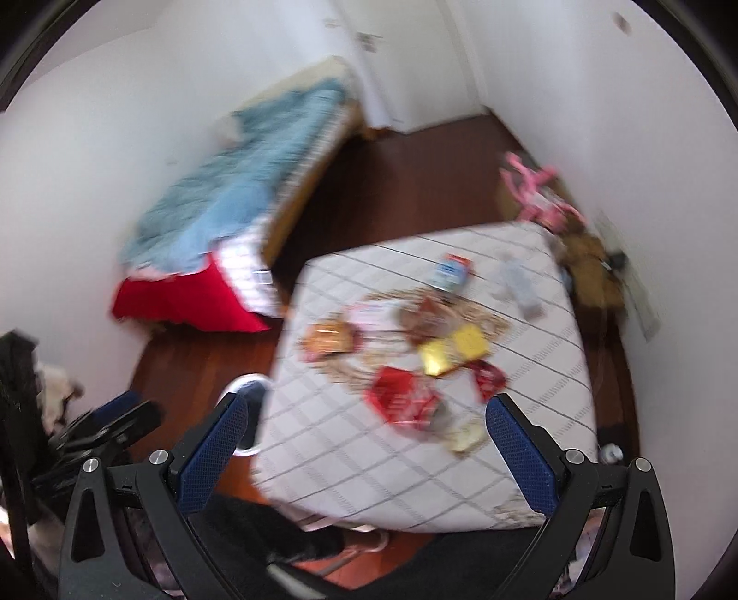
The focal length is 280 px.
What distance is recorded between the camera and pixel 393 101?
78.05 inches

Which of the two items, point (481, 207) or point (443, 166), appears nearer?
point (481, 207)

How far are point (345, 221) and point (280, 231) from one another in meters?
0.61

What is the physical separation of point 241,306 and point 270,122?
1814 mm

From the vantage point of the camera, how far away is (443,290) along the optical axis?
48.8cm

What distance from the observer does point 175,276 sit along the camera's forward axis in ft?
3.43

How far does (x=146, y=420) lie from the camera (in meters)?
0.13

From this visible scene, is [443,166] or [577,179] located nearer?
[577,179]

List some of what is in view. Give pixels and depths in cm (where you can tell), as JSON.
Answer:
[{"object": "orange snack bag", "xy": [328, 339], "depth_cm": 55.2}, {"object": "milk carton", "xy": [450, 270], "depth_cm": 50.2}, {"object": "yellow wrapper", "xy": [454, 353], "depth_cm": 43.2}, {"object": "clear bottle", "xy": [519, 284]}, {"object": "small red wrapper", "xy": [487, 379], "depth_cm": 38.1}, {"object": "white diamond-pattern cloth", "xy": [544, 416], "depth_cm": 32.9}]

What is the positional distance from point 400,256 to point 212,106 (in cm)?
299.2

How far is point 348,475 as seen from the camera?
39.1cm

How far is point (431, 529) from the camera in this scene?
30.5cm

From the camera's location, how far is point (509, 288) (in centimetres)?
45.2

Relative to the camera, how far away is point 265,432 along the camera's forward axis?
488mm

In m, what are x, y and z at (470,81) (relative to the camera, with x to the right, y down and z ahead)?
(0.911, -2.031, 1.751)

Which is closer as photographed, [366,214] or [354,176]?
[366,214]

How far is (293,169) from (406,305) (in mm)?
989

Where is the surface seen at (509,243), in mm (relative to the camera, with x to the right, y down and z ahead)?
(298, -145, 526)
